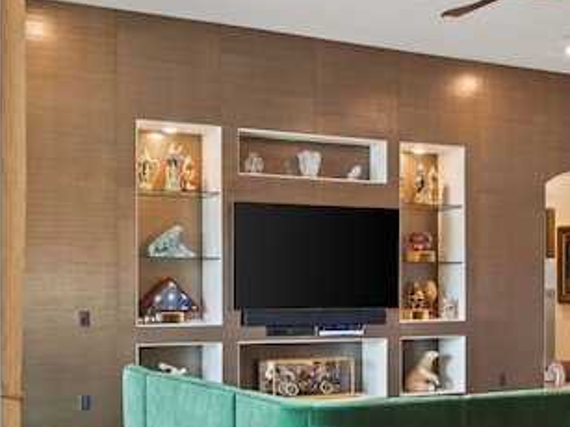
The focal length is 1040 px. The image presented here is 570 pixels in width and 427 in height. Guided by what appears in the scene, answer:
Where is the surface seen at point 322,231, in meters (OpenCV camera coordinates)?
(0.31, 0.15, 8.59)

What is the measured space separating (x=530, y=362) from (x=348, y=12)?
3.77 metres

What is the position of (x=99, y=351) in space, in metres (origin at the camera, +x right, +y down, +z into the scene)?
(-1.35, 1.02, 7.77)

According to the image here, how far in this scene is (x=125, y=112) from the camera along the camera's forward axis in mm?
8002

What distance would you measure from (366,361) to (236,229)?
177 cm

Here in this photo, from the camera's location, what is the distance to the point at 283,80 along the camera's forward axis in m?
8.61

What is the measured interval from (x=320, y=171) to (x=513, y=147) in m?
1.95

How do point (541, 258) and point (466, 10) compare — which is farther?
point (541, 258)

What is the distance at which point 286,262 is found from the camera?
842 centimetres

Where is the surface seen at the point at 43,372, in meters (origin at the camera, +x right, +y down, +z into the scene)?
(-1.71, 1.14, 7.60)

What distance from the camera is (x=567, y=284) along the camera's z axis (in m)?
11.5

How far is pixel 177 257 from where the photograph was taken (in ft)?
27.1

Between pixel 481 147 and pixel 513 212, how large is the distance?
0.68 metres

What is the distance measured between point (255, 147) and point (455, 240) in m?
2.04

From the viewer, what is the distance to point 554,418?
4655 millimetres

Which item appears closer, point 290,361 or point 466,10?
point 466,10

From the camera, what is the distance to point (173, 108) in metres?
8.18

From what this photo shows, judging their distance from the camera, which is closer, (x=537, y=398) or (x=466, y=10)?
(x=537, y=398)

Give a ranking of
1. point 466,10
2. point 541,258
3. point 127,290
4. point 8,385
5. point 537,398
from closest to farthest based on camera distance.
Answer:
point 8,385 < point 537,398 < point 466,10 < point 127,290 < point 541,258

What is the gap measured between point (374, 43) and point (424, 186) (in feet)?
4.57

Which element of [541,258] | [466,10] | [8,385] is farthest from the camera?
[541,258]

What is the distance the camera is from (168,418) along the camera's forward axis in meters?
5.69

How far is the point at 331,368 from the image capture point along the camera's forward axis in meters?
8.81
